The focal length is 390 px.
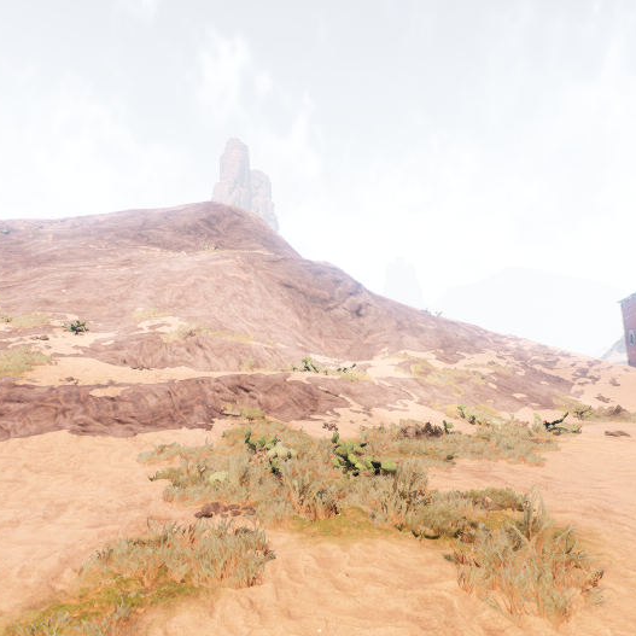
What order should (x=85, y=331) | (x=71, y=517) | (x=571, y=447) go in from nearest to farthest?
(x=71, y=517)
(x=571, y=447)
(x=85, y=331)

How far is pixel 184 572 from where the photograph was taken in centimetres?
267

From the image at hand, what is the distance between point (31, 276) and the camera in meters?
20.7

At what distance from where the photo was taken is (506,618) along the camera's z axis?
82.2 inches

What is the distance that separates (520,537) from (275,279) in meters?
20.3

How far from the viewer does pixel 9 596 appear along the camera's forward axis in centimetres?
250

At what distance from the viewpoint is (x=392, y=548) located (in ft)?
10.1

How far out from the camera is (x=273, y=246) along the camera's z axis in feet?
126

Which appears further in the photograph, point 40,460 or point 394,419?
point 394,419

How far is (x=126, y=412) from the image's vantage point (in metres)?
8.76

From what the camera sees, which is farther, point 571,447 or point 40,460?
point 571,447

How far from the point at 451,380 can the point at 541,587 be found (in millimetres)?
14427

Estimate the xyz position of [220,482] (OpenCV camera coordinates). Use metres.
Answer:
(-1.23, 2.08, 4.88)

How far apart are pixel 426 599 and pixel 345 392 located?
9593mm

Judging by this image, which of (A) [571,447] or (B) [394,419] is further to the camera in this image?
(B) [394,419]

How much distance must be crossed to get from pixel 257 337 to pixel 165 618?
14.3 metres

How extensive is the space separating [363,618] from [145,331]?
12.9 meters

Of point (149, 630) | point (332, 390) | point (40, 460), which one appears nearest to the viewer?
point (149, 630)

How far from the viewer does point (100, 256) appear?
2438 centimetres

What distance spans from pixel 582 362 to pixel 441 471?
70.7 feet

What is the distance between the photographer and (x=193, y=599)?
7.91 ft

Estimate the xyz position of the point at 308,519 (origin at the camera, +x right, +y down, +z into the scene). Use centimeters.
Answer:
(-9, 199, 376)

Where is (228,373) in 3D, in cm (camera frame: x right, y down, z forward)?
(-253, 161, 1107)
